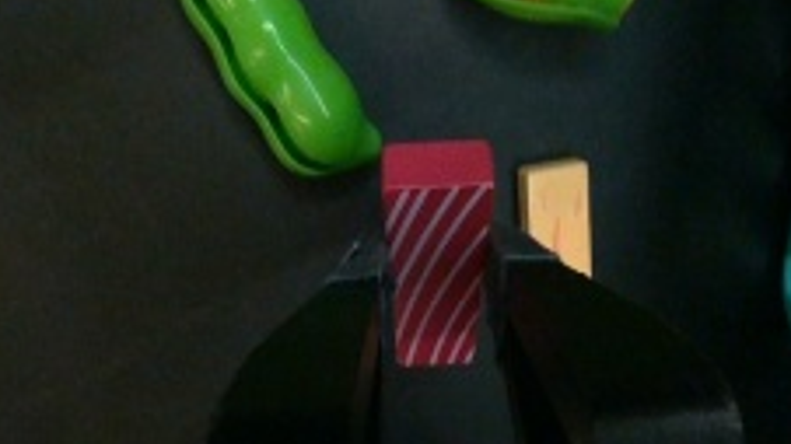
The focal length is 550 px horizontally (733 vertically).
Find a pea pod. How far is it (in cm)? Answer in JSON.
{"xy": [274, 33], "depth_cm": 16.7}
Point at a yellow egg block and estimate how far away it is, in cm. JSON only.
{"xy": [554, 215], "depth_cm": 20.8}
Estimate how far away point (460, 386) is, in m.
0.22
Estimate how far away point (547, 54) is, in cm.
20.9
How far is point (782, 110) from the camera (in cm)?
22.9
